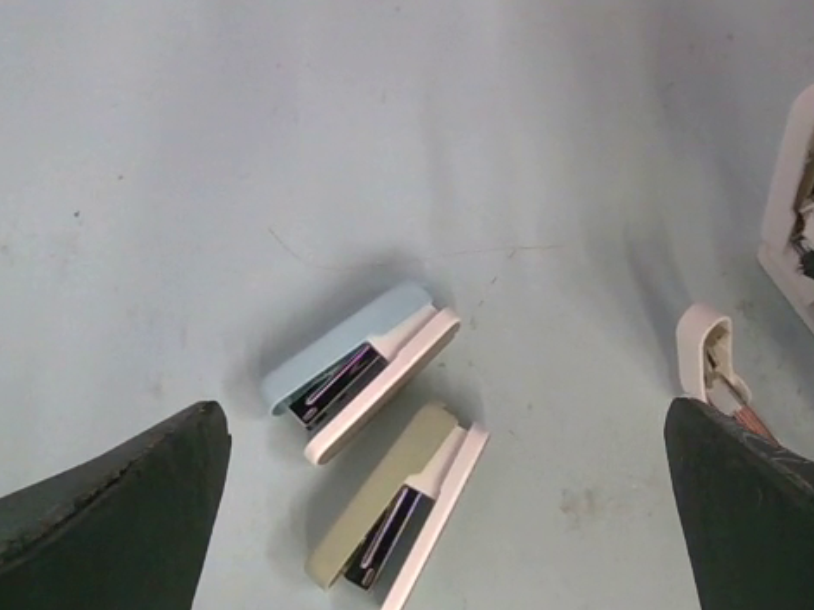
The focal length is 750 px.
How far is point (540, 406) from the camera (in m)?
0.40
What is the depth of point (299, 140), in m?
0.44
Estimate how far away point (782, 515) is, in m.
0.10
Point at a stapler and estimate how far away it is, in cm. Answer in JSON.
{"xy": [408, 491], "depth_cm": 35.8}
